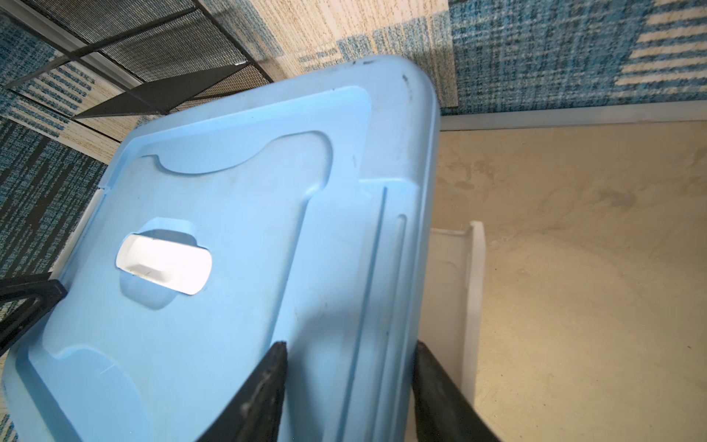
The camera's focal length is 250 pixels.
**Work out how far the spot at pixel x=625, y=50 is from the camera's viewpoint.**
21.2 centimetres

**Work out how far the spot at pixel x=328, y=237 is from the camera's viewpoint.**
10.4 centimetres

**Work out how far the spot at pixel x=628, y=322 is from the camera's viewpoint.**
17.6 centimetres

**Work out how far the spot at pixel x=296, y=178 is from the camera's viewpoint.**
12.6 centimetres

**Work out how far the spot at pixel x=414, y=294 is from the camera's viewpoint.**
8.3 centimetres

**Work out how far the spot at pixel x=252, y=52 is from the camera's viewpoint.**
35.4 centimetres

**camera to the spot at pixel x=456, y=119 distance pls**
32.3 centimetres

